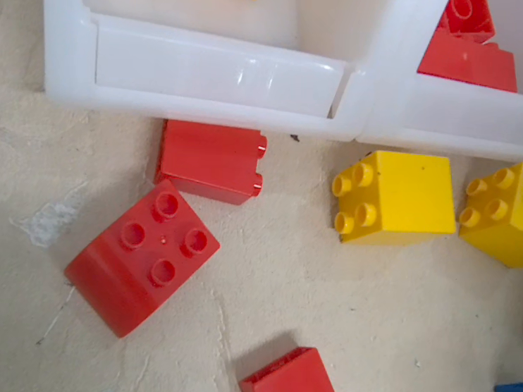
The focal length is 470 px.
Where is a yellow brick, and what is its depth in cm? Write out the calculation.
Pixel: (396, 197)
Endpoints: (338, 201), (452, 193)
Size in pixels = sqrt((452 - 338)^2 + (201 - 193)^2) = 114 px
True size ≈ 4.8 cm
Distance from the camera = focal length * true size / size in pixels = 470 * 4.8 / 114 = 19.8 cm
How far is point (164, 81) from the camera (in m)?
0.157
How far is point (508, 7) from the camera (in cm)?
25.4
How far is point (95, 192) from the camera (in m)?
0.182
